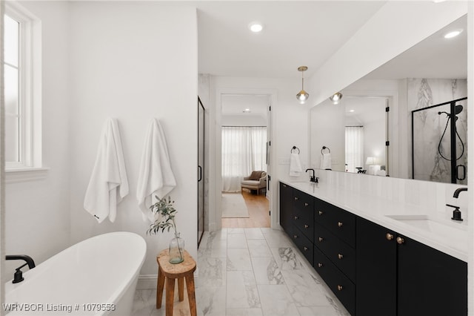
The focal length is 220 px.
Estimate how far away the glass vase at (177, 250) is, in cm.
170.1
